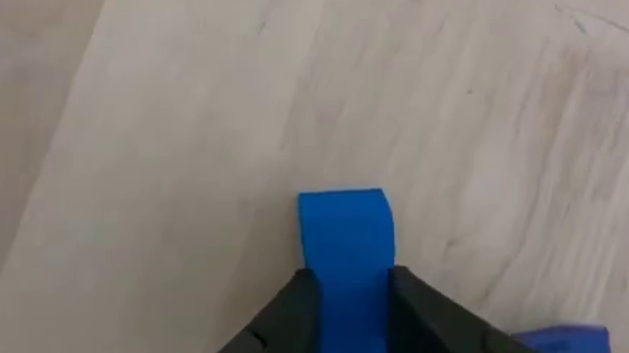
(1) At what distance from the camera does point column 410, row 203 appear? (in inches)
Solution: That's 3.9in.
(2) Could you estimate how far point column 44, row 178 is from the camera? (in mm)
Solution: That's 88mm.
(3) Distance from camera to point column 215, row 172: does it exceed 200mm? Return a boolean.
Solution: False
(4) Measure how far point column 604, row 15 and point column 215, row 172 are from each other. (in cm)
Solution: About 9.2cm.
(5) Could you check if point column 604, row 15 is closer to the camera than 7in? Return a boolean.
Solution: True
